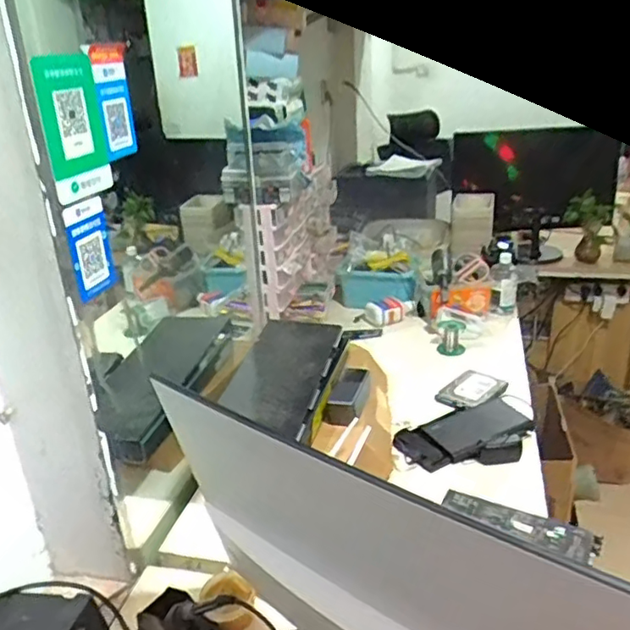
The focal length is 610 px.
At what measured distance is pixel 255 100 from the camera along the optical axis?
1.189 m

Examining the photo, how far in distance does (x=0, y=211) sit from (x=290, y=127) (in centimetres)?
62.5

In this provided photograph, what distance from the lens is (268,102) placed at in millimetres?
1168

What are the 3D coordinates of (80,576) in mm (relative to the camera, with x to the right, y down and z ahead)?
(-352, 391, 907)

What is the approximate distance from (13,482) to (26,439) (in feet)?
0.272

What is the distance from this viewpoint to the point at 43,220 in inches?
25.40

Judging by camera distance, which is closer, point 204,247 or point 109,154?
point 109,154

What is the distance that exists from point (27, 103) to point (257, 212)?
63.4 centimetres

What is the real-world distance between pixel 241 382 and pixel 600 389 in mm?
1223

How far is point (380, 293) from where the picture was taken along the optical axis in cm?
159.0

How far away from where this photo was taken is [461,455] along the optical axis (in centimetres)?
108.5

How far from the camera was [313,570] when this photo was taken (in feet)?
2.144

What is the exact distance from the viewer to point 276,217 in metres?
1.231

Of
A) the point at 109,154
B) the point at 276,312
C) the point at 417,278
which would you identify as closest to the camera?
the point at 109,154

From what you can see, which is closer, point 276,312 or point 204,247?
point 276,312

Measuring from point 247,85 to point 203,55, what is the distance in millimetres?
1334

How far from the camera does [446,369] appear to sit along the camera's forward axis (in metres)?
1.452

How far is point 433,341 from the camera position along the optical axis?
4.737 feet

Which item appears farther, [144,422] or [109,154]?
[144,422]

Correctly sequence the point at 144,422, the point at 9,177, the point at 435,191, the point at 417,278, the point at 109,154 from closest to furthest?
the point at 9,177
the point at 109,154
the point at 144,422
the point at 417,278
the point at 435,191

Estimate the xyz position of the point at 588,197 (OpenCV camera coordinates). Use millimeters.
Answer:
(650, -278, 1435)

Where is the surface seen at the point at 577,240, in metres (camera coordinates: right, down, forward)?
(0.711, -0.200, 1.636)

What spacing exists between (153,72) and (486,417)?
2.080m
